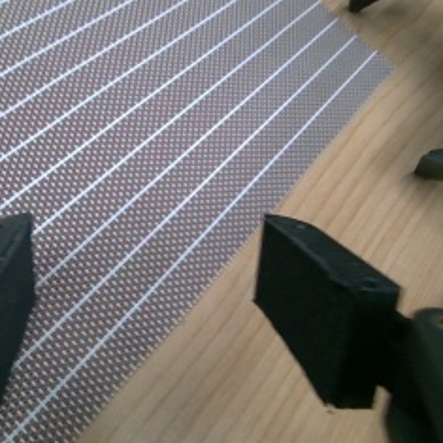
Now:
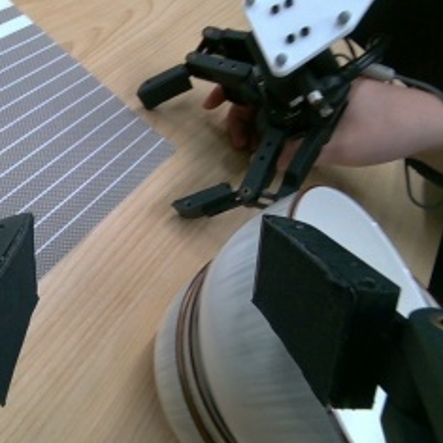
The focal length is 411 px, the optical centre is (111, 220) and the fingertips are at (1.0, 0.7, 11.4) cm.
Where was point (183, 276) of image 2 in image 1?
[426, 266]
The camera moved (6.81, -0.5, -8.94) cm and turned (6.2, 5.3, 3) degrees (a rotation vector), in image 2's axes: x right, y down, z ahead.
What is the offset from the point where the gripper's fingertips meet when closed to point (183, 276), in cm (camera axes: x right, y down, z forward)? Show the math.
Match in image 1: (426, 266)
Lens distortion: small
With the camera's turn undone = (426, 266) rotated by (-6.2, -5.3, -3) degrees = (377, 292)
Disparity in x = 377 - 183 = 194 px
Pixels from centre = 377 - 111 = 266 px
Depth = (focal length · move right - pixels from centre · move ahead) / disparity = (411 · 6.81 - 266 · (-8.94)) / 194 = (2798.91 - (-2378.04)) / 194 = 5176.95 / 194 = 26.7 cm
Right of the camera = (x - centre x) · depth / focal length = (183 - 111) · 26.7 / 411 = 4.7 cm
Down from the camera = (y - centre y) · depth / focal length = (276 - 220) · 26.7 / 411 = 3.6 cm
From the fingertips = (right, down, depth) - fingertips = (4.7, 3.6, 26.7) - (1.0, 0.7, 11.4) = (3.7, 2.9, 15.3) cm
Between the fingers? no
